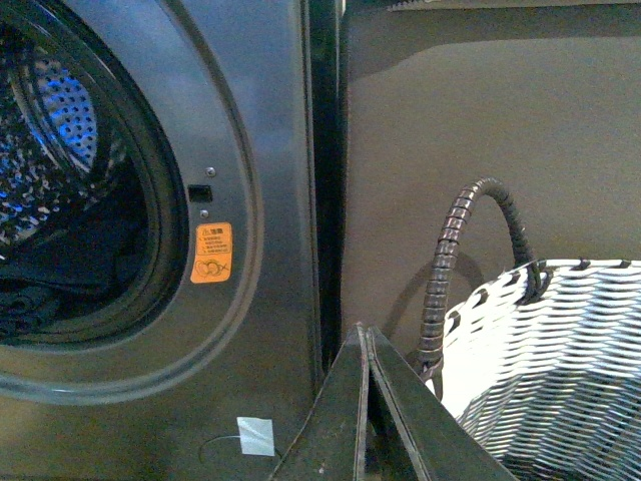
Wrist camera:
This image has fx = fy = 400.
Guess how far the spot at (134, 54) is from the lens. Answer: 27.6 cm
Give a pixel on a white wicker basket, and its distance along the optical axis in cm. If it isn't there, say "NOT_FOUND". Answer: (562, 351), 35.8 cm
